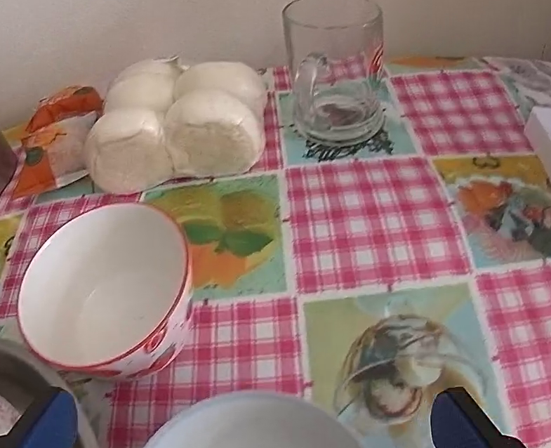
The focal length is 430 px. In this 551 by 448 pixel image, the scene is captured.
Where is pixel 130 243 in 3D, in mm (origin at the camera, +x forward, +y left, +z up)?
(278, 98, -12)

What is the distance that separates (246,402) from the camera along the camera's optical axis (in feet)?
0.610

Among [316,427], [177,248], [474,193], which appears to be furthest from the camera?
[474,193]

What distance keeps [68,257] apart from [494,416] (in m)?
0.289

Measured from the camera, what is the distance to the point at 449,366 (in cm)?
23.6

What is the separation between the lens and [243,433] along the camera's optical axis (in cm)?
19.0

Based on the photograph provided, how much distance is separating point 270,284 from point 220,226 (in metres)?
0.065

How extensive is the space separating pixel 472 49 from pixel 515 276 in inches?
14.54

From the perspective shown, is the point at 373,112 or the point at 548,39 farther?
the point at 548,39

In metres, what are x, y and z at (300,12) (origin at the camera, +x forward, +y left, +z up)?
(0.333, -0.023, 0.179)

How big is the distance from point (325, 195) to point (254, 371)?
14.8 centimetres

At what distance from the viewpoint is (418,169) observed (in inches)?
13.64

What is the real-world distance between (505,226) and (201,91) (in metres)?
0.258

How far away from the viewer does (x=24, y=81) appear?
48.1cm

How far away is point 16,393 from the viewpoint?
0.197 meters

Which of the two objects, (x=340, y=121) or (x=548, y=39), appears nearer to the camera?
(x=340, y=121)

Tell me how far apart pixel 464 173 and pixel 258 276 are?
0.637 ft

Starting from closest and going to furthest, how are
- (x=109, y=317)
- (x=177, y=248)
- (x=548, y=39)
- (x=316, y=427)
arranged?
(x=316, y=427), (x=177, y=248), (x=109, y=317), (x=548, y=39)

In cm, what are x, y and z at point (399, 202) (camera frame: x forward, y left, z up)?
(32.0, -9.5, 1.7)

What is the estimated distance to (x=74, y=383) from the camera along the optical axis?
0.253 metres

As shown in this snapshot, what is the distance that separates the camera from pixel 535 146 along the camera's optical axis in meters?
0.349

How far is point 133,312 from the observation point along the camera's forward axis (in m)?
0.280

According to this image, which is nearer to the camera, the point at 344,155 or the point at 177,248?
the point at 177,248
